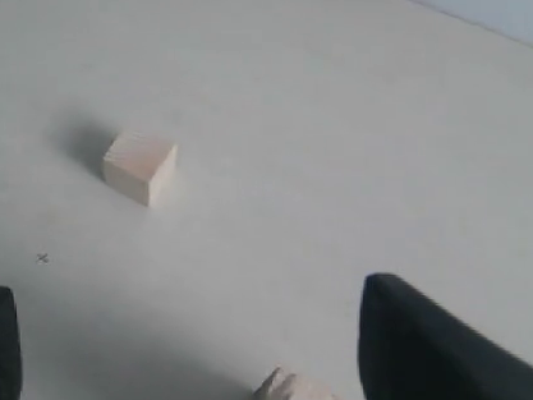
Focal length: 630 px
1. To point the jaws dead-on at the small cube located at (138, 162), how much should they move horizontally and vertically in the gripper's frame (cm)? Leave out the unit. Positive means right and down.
-2.6, 8.6
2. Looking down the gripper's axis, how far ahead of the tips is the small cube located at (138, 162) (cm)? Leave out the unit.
30.7
